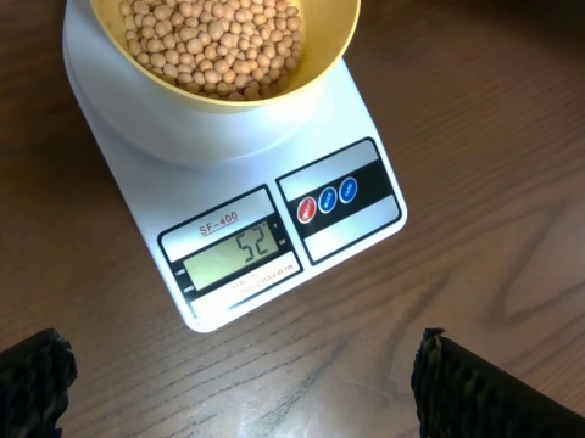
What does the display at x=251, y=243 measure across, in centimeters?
1.8cm
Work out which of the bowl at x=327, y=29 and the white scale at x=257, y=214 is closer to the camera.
The bowl
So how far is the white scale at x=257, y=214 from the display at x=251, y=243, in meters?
0.017m
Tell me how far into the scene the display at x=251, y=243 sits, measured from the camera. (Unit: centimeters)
22.6cm
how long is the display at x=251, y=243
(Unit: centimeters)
5.1cm
